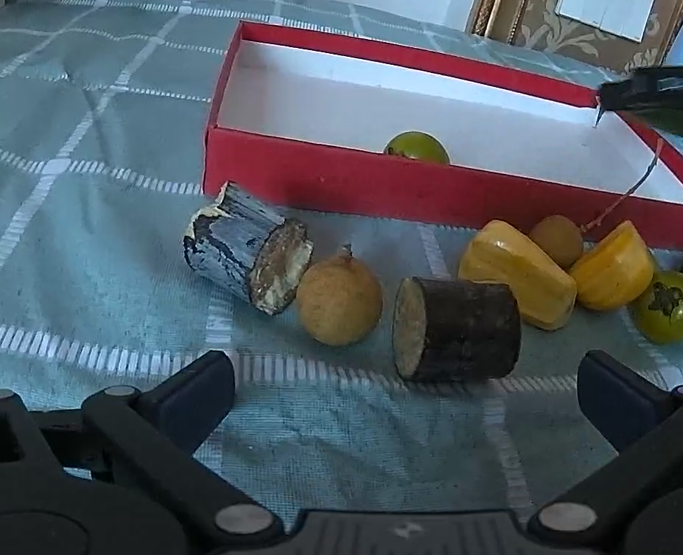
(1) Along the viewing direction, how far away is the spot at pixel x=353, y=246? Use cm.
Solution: It's about 23.3 centimeters away.
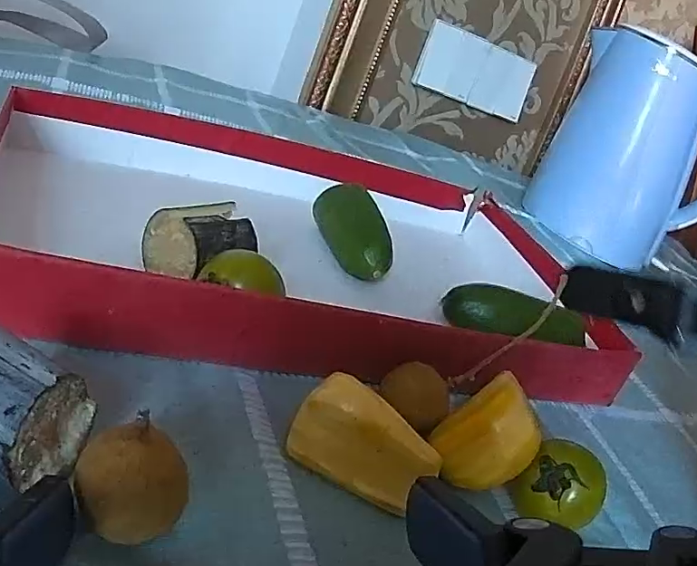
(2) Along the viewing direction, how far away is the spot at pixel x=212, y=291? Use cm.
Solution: It's about 21.7 centimeters away.
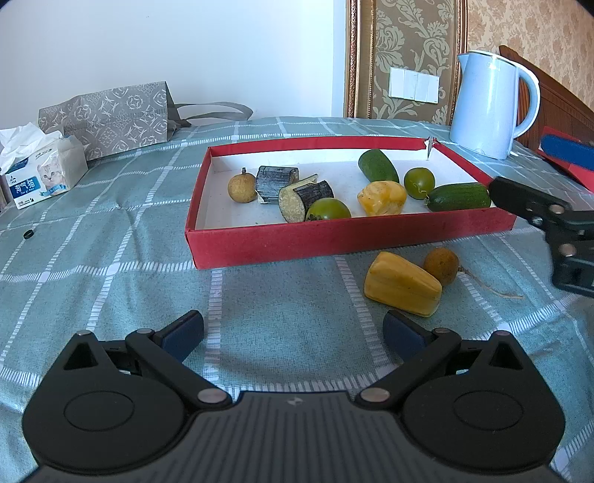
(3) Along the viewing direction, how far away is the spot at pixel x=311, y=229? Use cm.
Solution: It's about 18.2 centimeters away.
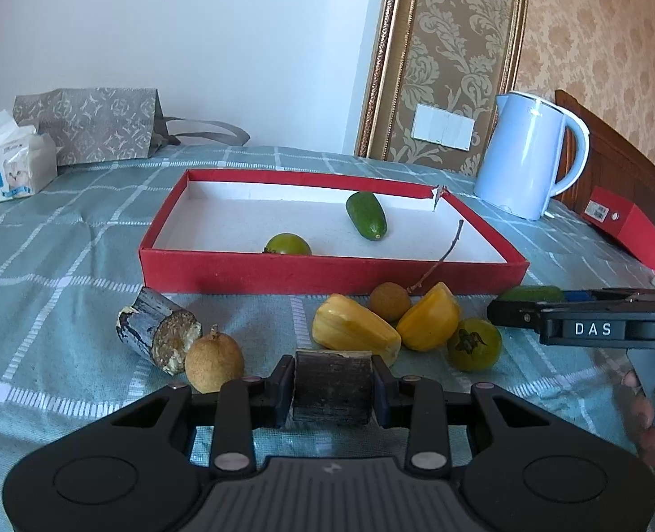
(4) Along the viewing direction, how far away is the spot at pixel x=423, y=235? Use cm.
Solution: It's about 35.3 centimeters away.
